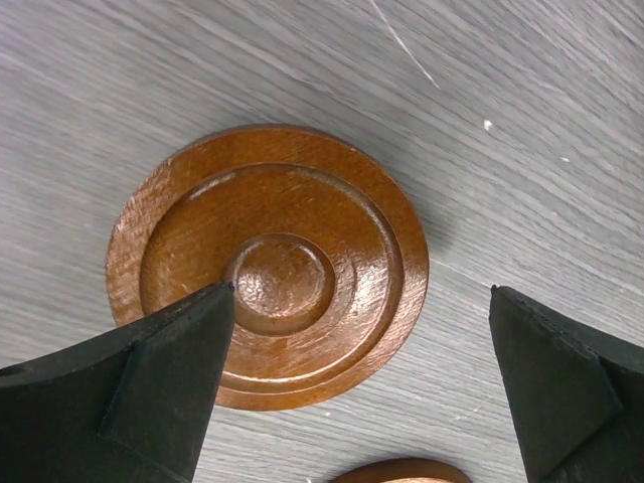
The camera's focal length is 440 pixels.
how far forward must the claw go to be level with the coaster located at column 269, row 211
roughly 1.8 cm
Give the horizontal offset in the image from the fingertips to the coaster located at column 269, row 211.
3.0 cm to the left
